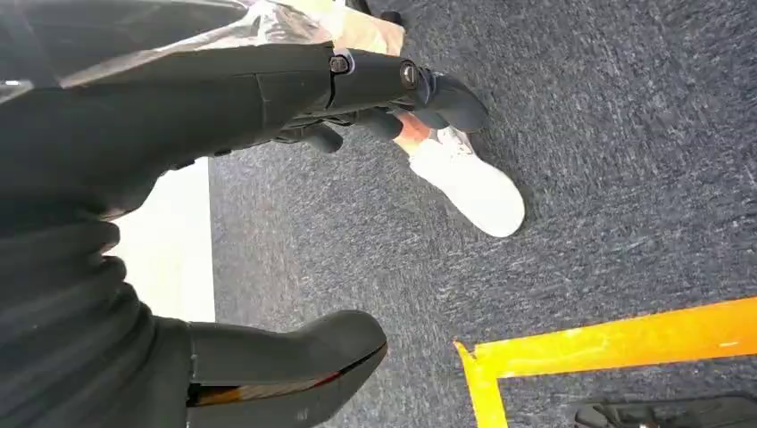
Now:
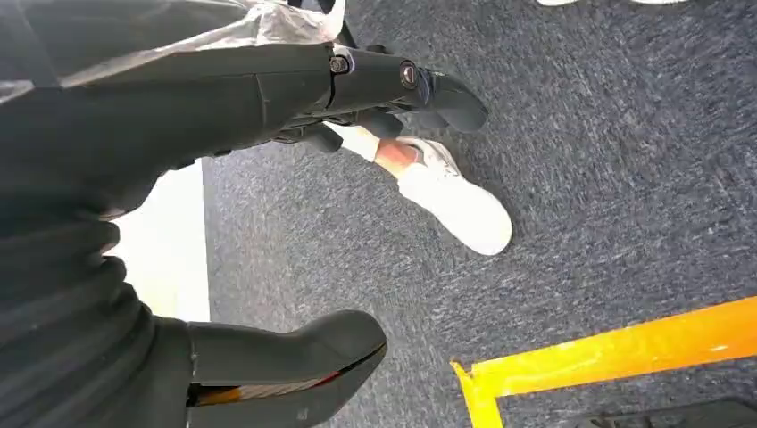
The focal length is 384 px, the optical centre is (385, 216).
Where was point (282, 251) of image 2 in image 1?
[287, 222]
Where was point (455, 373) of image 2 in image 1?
[458, 352]
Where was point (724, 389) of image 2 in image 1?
[733, 384]
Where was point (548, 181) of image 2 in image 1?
[565, 164]
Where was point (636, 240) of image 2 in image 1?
[655, 229]
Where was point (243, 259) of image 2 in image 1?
[247, 229]
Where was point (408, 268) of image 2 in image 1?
[415, 246]
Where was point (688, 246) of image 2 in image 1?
[710, 239]
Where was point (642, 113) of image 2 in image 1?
[672, 96]
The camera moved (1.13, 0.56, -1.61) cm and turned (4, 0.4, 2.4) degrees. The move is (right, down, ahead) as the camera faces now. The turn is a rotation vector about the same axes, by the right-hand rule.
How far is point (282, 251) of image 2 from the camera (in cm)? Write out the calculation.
Same point in image 1: (287, 222)
Lens distortion: small
Corrected for the turn = (287, 222) rotated by (-4, -0.4, -2.4) degrees = (285, 253)
Shift in x = 285 − 282 = 3 px, too small to triangulate
Depth by eye ≈ 115.9 cm
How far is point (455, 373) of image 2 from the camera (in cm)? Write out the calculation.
Same point in image 1: (458, 352)
Lens distortion: small
Corrected for the turn = (458, 352) rotated by (-4, -0.4, -2.4) degrees = (464, 380)
Shift in x = 464 − 455 = 9 px, too small to triangulate
Depth by eye ≈ 70.7 cm
